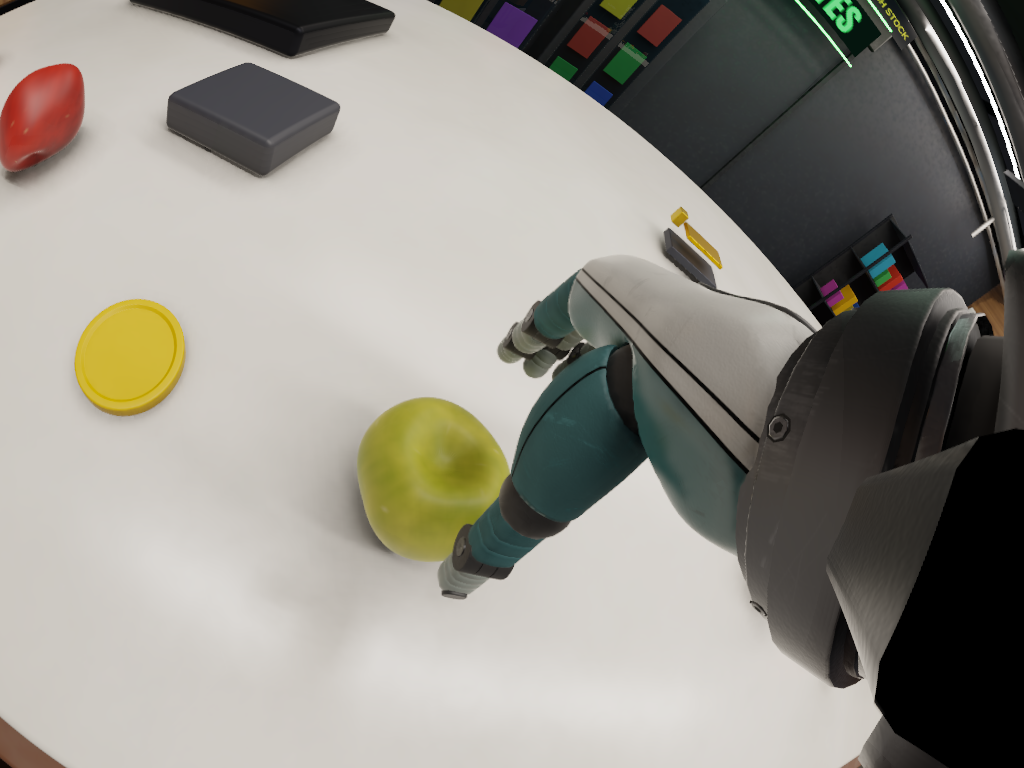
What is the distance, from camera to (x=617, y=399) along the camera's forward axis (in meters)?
0.09

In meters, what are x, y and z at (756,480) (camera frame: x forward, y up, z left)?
(0.050, -0.013, -0.033)

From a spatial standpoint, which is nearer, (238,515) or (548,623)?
(238,515)

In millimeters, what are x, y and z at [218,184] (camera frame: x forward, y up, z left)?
(263, 165, 243)

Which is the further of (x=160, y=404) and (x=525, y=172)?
(x=525, y=172)

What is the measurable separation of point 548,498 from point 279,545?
17.1 centimetres

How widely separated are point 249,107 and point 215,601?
37.9 cm

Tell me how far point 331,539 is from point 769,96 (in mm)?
4709

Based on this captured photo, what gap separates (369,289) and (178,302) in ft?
0.47

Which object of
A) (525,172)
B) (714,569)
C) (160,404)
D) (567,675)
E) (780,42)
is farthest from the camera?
(780,42)

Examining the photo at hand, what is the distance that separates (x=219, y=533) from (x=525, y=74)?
1.06 meters

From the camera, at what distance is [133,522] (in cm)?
14.8

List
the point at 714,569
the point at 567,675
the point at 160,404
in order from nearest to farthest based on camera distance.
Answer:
the point at 160,404 → the point at 567,675 → the point at 714,569

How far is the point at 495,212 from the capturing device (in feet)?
1.45

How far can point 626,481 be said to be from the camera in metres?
0.35

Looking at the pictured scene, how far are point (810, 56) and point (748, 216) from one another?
6.486ft

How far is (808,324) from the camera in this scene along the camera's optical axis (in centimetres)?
6.7

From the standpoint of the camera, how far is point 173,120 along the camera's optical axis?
9.51 inches

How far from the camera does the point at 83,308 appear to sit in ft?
0.55

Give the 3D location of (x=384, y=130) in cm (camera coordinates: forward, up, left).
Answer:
(41.2, 29.3, 14.7)

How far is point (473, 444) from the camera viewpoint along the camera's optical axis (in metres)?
0.20

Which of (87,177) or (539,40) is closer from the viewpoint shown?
(87,177)

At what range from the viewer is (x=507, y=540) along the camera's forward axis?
117 mm
